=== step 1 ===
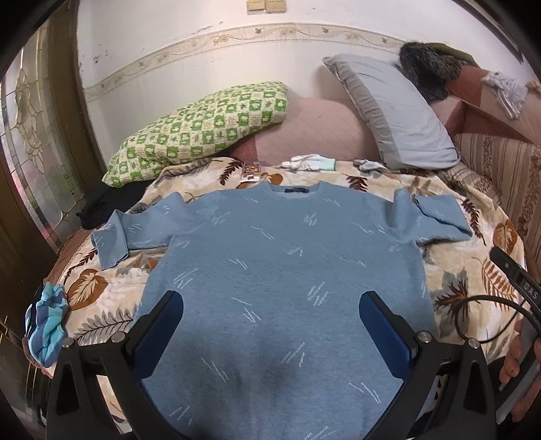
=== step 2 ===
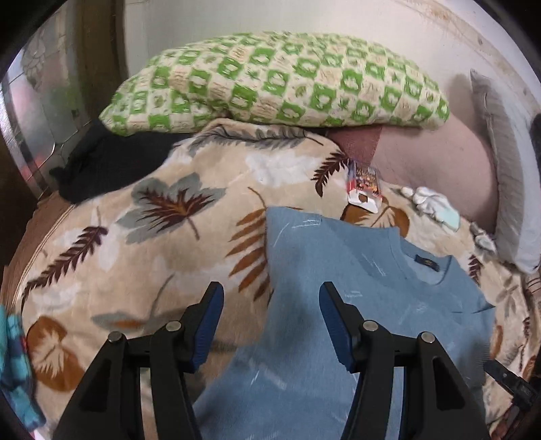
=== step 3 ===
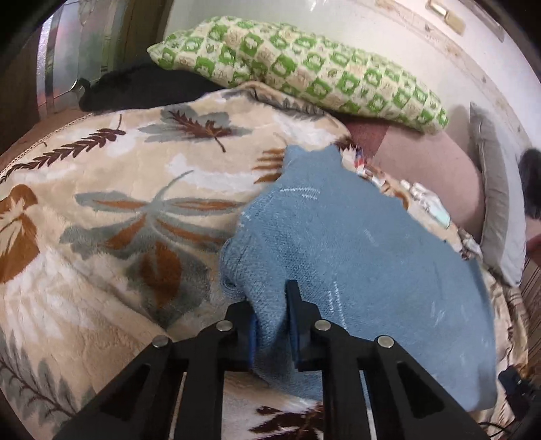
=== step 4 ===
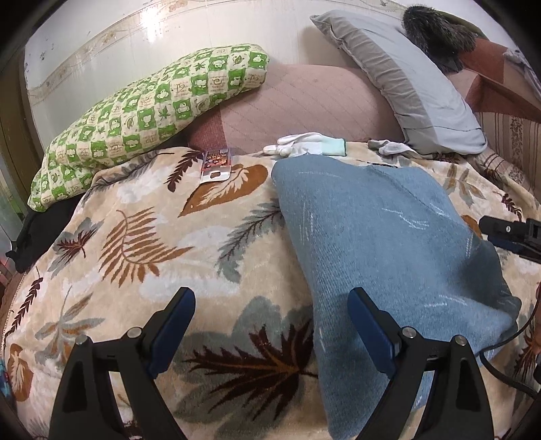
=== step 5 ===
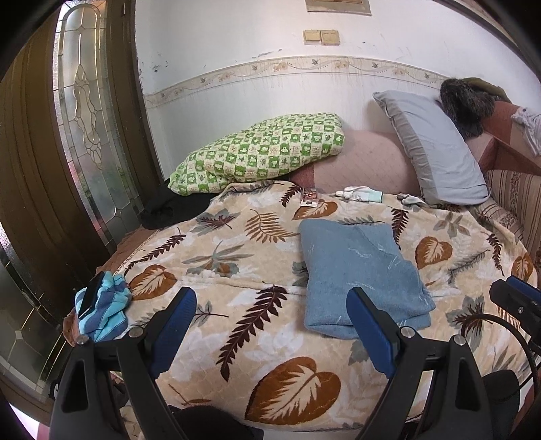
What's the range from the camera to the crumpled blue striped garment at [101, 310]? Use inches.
12.0 in

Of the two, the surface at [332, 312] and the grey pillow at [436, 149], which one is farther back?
The grey pillow at [436, 149]

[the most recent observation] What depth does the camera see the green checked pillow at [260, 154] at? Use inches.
27.4 in

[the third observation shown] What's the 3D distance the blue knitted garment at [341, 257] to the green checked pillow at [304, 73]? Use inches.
13.4 in

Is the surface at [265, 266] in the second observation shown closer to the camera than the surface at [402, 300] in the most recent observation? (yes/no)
Yes

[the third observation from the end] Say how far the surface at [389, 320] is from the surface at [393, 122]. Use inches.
17.8 in

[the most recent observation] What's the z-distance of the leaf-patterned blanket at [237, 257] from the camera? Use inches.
20.1 in

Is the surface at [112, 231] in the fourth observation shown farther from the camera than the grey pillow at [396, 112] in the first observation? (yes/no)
No

